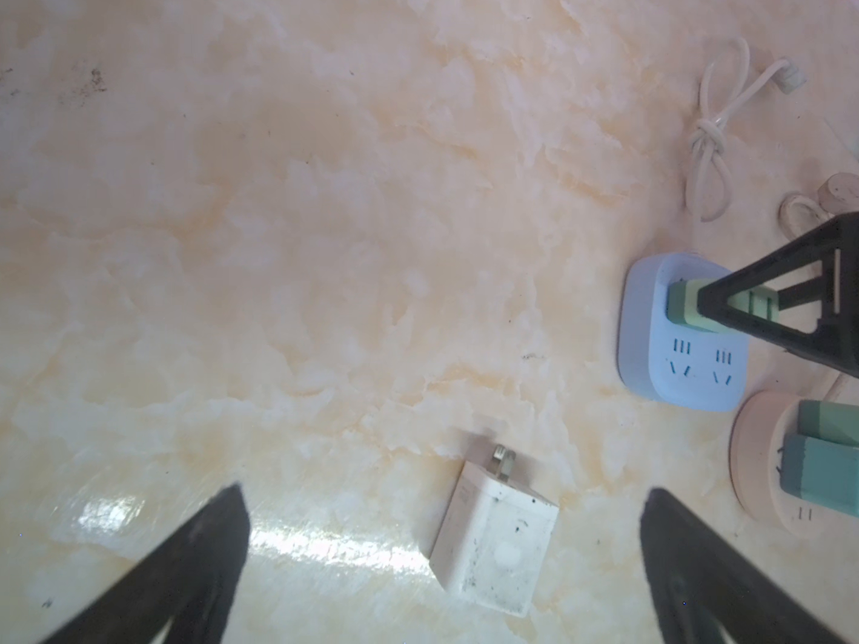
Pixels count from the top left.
Which way should a wrist camera swing, right or left, to re-center its view from the white charger to the blue power strip? -> right
Which direction, right or left, would you tug the blue power strip to get it farther from the middle of the image? -> right
